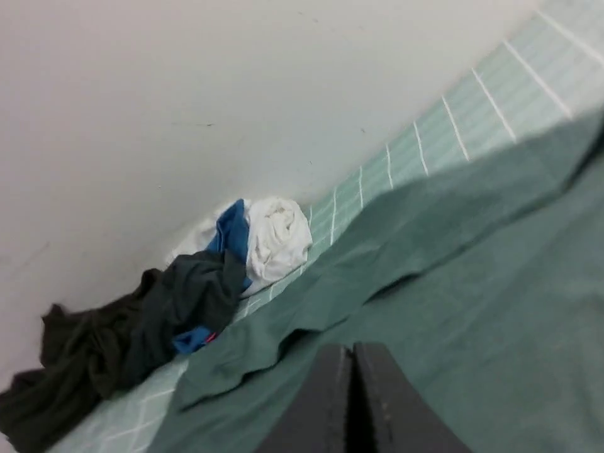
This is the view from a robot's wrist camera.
> Can you see whether the spot at pixel column 581, row 384 or the spot at pixel column 259, row 119 is farther from the camera?
spot at pixel column 259, row 119
> Give the depth of the spot at pixel column 438, row 184 relative to the camera. (Unit: millimetres) No need to be exact. Just the number.
615
> Depth to the spot at pixel column 139, row 120, please. (Unit: millimetres) No need to be exact. Just the number.
792
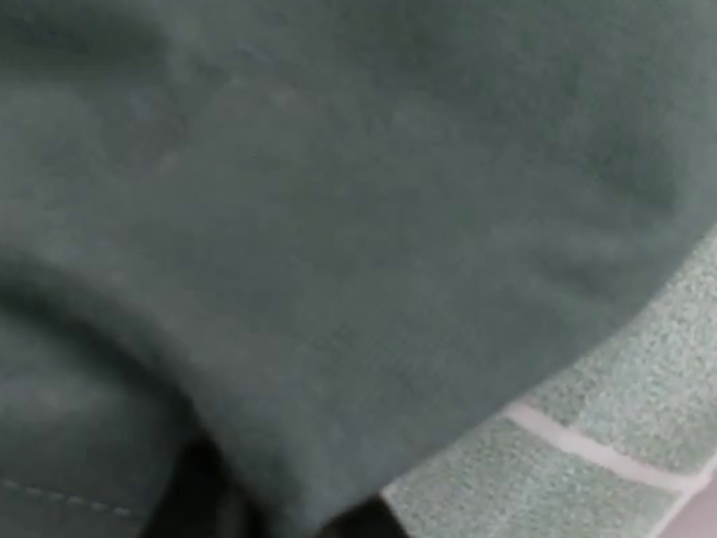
> Can you see whether the spot at pixel column 24, row 169 or the spot at pixel column 312, row 513 is farther from the camera?
spot at pixel column 24, row 169
> Give the depth of the spot at pixel column 96, row 148 relative to the camera. (Unit: millimetres) No need to be exact. Just the number.
130
> Depth to the spot at pixel column 264, row 18, please. (Unit: millimetres) No need to be exact. Just the number.
127
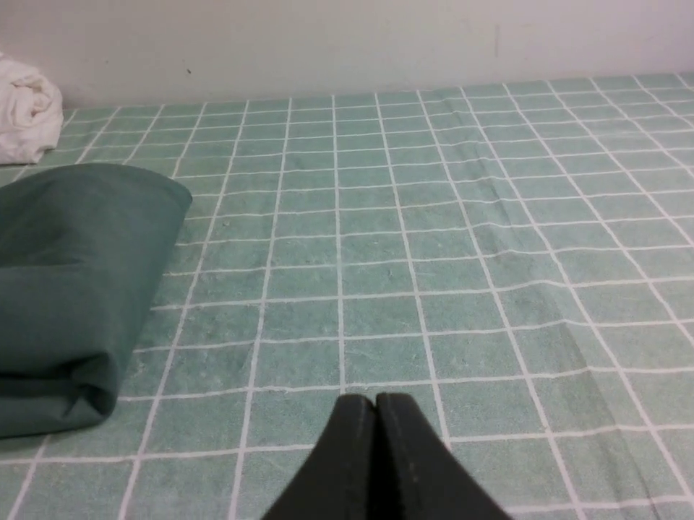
> Can you see whether the spot at pixel column 201, row 173 or the spot at pixel column 60, row 448 is farther from the camera?
spot at pixel column 201, row 173
> Give the depth of the spot at pixel column 71, row 24 relative to the camera. (Unit: millimetres) No need to be exact. Just the number.
714
> Depth to the spot at pixel column 321, row 403, please. (Unit: millimetres) No need to be exact. Just the number.
337
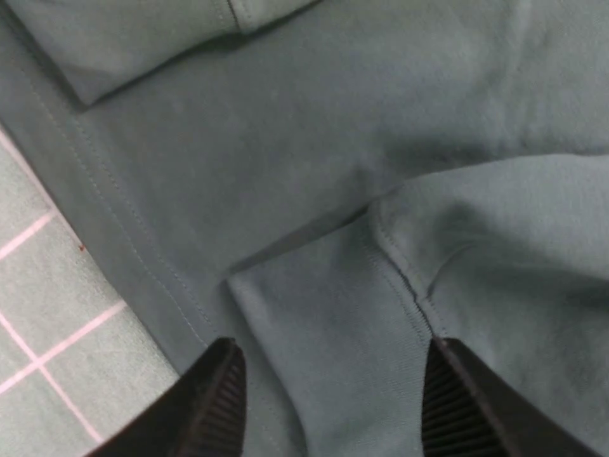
> Give the depth of the spot at pixel column 288, row 300 relative to the camera. (Unit: millimetres) No need to be exact. Just the number.
189
> Depth to the spot at pixel column 549, row 224, please. (Unit: millimetres) No need to be exact. Just the number.
165
